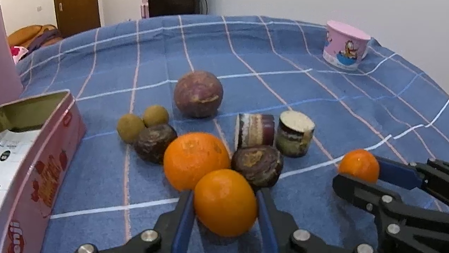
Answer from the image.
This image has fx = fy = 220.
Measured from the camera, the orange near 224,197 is 10.7 centimetres away.
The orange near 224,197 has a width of 3.3 centimetres.
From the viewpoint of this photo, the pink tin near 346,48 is 35.2 centimetres away.
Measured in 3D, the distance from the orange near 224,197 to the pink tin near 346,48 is 40.4 centimetres.
